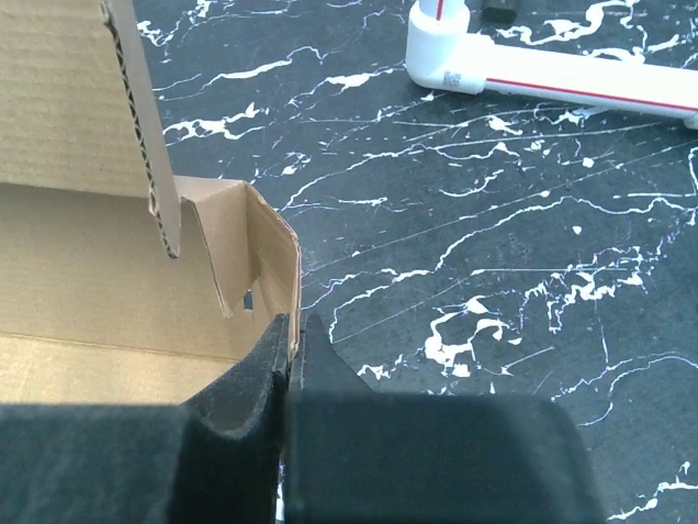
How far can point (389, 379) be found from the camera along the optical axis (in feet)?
0.726

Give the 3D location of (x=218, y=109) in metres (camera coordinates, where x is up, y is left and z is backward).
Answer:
(0.100, 0.086, -0.308)

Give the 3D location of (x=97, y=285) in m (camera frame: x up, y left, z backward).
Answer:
(-0.010, 0.108, -0.197)

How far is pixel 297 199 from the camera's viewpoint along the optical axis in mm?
272

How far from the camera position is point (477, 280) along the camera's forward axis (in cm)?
24.6

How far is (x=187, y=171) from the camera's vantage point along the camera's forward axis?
28.2 centimetres

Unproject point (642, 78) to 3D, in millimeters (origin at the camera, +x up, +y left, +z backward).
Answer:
(104, -166, -278)

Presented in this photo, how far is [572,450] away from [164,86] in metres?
0.347

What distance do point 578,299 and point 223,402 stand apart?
212mm

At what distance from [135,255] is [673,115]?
0.981 feet

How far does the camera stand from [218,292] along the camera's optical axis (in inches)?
7.19

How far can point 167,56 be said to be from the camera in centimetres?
33.5

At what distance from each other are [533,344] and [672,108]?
0.542 ft

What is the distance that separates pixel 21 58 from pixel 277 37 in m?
0.264

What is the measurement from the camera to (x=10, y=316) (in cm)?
21.4

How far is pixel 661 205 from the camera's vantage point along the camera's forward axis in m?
0.267

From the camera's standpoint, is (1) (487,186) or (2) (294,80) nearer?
(1) (487,186)

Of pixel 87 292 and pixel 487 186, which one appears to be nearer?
pixel 87 292

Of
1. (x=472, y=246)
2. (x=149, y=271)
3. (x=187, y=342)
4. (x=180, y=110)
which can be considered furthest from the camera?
(x=180, y=110)

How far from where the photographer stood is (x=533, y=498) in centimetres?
3.0

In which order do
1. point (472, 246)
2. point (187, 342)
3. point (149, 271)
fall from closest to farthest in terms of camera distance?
point (149, 271), point (187, 342), point (472, 246)

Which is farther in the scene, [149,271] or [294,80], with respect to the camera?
[294,80]

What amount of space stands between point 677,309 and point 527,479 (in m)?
0.254
